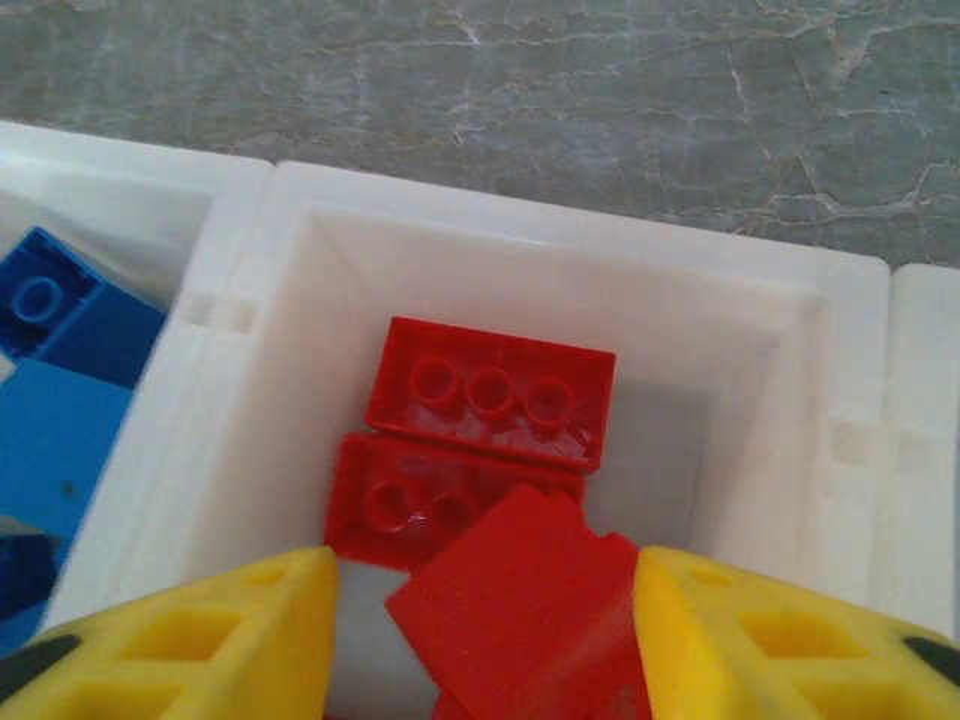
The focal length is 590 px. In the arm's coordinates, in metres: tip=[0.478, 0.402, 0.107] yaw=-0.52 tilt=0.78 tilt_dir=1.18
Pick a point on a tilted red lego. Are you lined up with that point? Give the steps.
Tilted red lego: at (510, 600)
Where the gripper would land if it went straight down: (500, 571)
Gap right in the picture ~ 0.002 m
Gap up in the picture ~ -0.005 m
Picture right, in the arm's axes = (cos(yaw), sin(yaw)) = (cos(-0.52), sin(-0.52)) = (0.868, -0.497)
Picture up, in the arm's axes = (-sin(yaw), cos(yaw)) = (0.497, 0.868)
Move = gap right * picture right + gap up * picture up = 0.002 * (0.868, -0.497) + (-0.005) * (0.497, 0.868) = (-0.001, -0.005) m
Target = tip + move = (0.478, 0.402) + (-0.001, -0.005) = (0.477, 0.397) m
Length of the move = sqrt((-0.001)**2 + (-0.005)**2) = 0.005 m
Lined up (within 0.02 m)? 0.005 < 0.02, so yes
